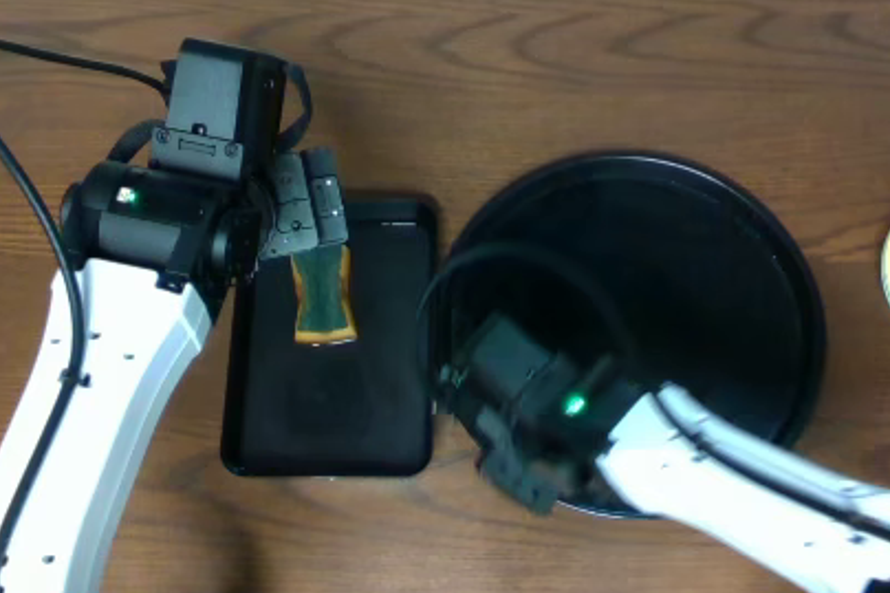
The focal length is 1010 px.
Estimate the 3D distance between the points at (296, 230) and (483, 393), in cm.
16.7
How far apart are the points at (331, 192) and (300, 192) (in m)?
0.027
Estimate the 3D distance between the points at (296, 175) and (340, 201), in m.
0.039
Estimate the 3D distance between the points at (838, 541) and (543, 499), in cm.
32.8
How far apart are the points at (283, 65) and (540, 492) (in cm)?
38.3
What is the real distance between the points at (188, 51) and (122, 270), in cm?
13.0
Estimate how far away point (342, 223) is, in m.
0.690
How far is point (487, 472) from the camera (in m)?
0.772
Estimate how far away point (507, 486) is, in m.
0.771
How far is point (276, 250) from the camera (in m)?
0.673
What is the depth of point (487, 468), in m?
0.772
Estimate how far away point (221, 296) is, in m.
0.527
